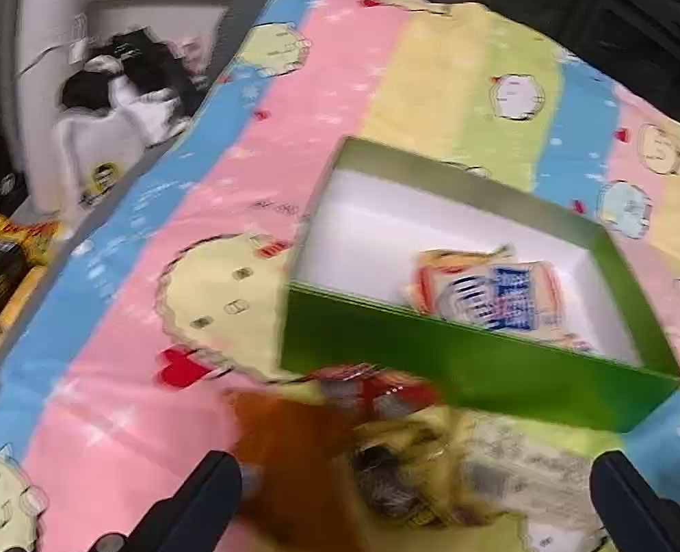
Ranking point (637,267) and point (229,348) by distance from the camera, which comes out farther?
Point (637,267).
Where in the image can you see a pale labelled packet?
(522,470)
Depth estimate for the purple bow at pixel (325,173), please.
No purple bow in view.
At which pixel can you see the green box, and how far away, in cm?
(475,367), 21.7 centimeters
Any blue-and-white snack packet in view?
Yes.
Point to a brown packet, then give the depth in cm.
(297,470), 15.6 centimeters
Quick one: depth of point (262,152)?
42.0 centimeters.
